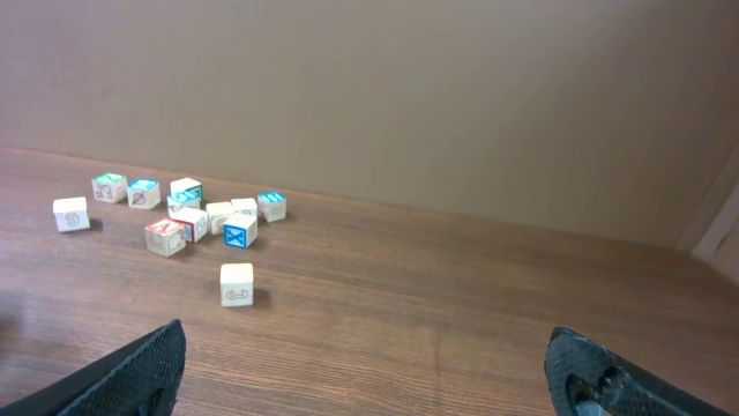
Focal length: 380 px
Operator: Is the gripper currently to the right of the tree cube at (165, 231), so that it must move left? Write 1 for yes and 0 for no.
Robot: 1
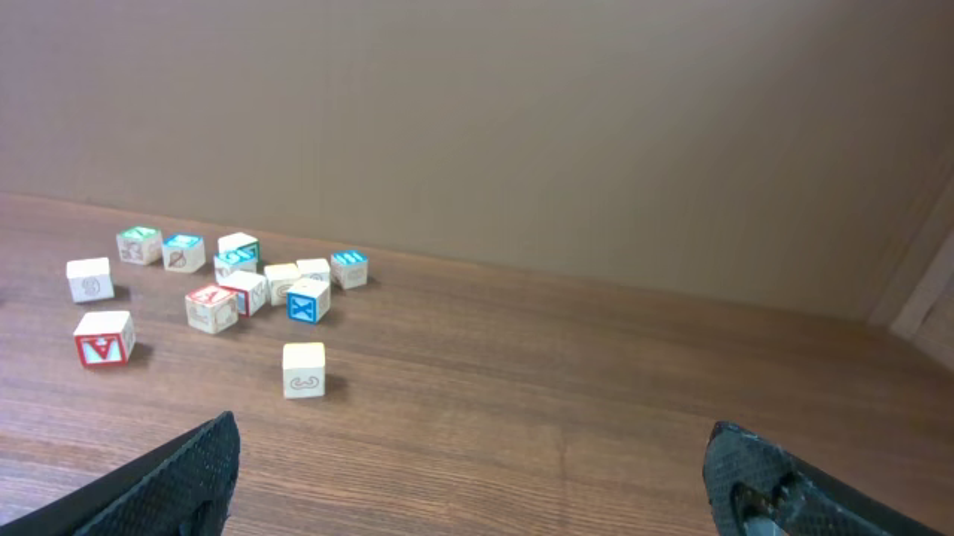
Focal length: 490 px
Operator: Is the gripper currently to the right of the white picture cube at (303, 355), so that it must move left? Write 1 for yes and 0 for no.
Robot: 1
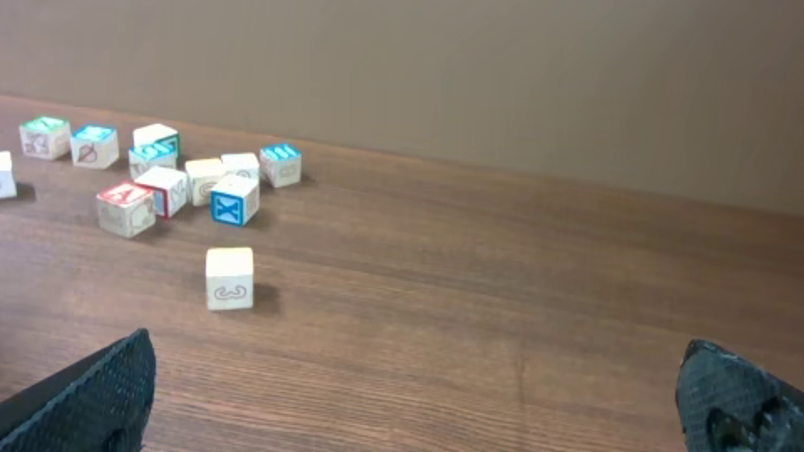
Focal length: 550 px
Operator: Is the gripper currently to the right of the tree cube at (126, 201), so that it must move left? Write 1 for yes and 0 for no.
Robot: 1
